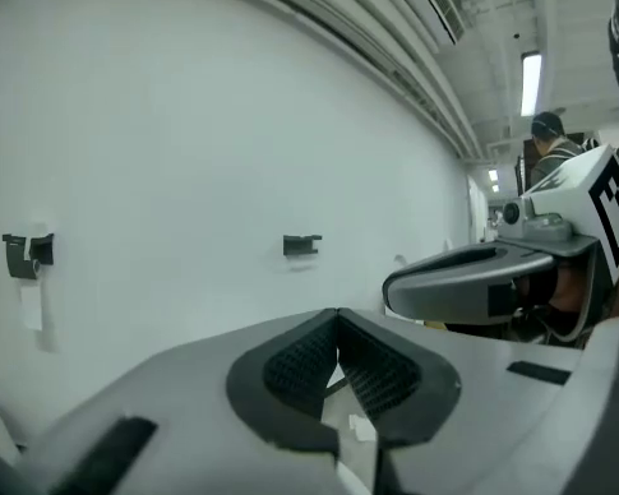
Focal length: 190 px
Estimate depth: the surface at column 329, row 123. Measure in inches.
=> around 42.5in
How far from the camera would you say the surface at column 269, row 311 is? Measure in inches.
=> around 37.7in
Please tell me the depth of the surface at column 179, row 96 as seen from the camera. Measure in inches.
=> around 23.9in
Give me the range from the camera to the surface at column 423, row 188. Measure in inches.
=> around 74.5in
